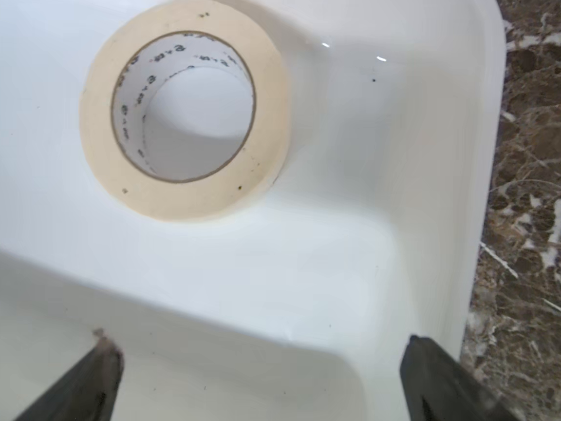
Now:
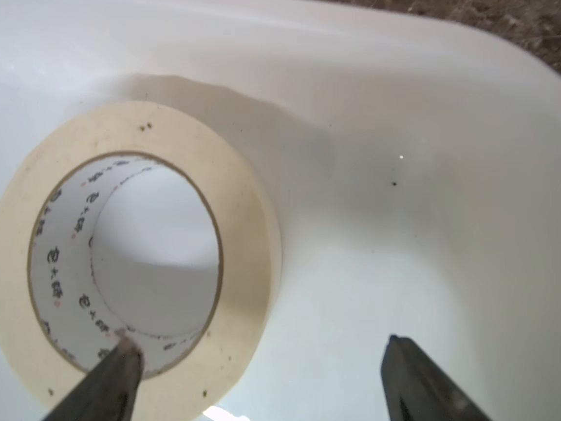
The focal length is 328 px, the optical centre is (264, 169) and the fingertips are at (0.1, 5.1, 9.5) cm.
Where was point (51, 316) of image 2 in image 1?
[124, 144]
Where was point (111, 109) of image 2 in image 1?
[179, 3]
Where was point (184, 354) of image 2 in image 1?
[225, 163]
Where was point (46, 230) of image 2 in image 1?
[124, 85]
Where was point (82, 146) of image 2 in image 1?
[157, 26]
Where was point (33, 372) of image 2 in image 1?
[111, 178]
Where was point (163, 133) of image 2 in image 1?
[217, 19]
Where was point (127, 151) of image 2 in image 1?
[190, 31]
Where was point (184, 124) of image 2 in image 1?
[232, 15]
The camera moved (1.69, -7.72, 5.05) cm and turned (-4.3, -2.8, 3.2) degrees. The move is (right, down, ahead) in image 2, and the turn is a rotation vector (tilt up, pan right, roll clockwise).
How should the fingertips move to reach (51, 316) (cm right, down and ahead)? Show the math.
In image 1: (124, 144)
Lens distortion: small
Corrected for the turn = (124, 144) rotated by (4.3, 2.8, -3.2) degrees = (140, 127)
Shift in y = 127 − 316 = -189 px
Pixels from centre = 127 − 169 = -42 px
Depth = (focal length × move down − pixels from centre × move ahead) / shift = (328 × (-7.72) − (-42) × 5.05) / (-189) = (-2532.16 − (-212.1)) / (-189) = -2320.06 / (-189) = 12.3 cm
Right of the camera ≈ -8.0 cm
Down from the camera ≈ 5.1 cm
Offset = (right, down, depth) − fingertips = (-8.0, 5.1, 12.3) − (0.1, 5.1, 9.5) = (-8.1, 0.0, 2.8) cm
Between the fingers? no
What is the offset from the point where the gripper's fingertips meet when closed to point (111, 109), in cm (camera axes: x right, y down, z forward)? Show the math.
In image 1: (179, 3)
Lens distortion: small, but non-square pixels can throw off triangulation
Estimated depth ≈ 13.0 cm
Right of the camera ≈ -6.1 cm
Down from the camera ≈ -2.2 cm
Offset = (right, down, depth) − fingertips = (-6.1, -2.2, 13.0) − (0.1, 5.1, 9.5) = (-6.2, -7.3, 3.5) cm
Between the fingers? no
